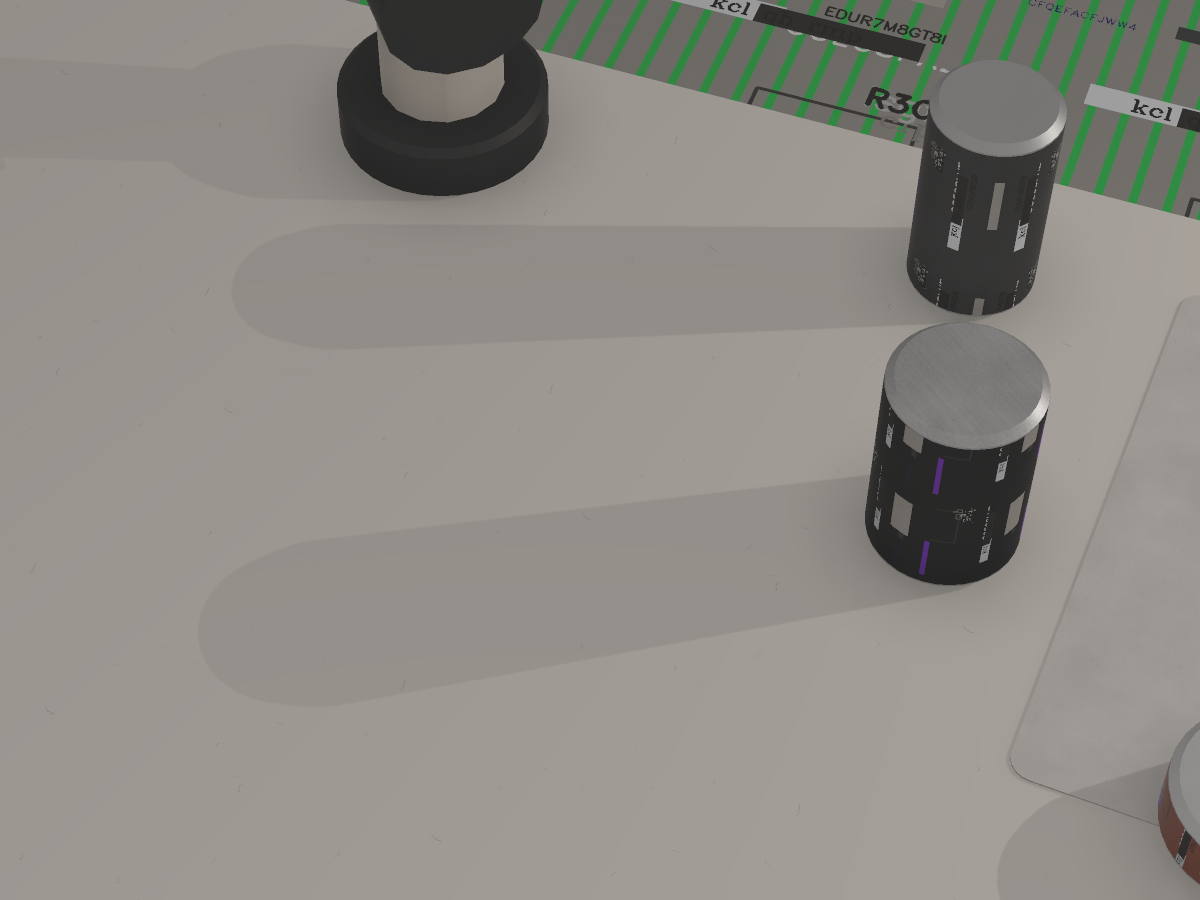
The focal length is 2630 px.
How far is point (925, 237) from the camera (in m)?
1.31
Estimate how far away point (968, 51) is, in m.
2.42
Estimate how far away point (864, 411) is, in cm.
130.1
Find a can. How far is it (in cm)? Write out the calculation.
Location: (955, 452)
Edges: (927, 583), (979, 324)
Size in pixels = sqrt((979 - 927)^2 + (583 - 324)^2) = 264 px
True size ≈ 12.6 cm
Distance from the camera = focal length * true size / size in pixels = 2630 * 12.6 / 264 = 125.5 cm
